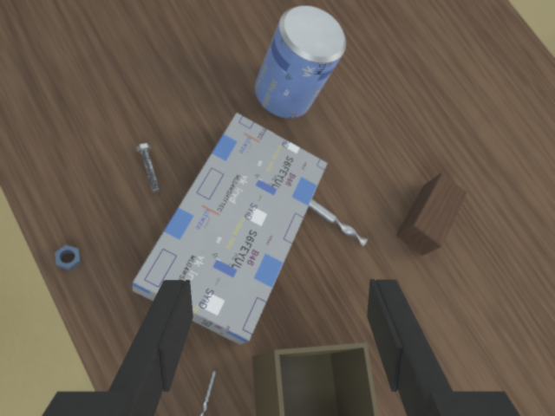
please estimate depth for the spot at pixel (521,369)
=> About 49.5 cm.
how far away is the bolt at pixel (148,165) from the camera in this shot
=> About 44.5 cm.
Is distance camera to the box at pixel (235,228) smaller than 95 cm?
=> Yes.
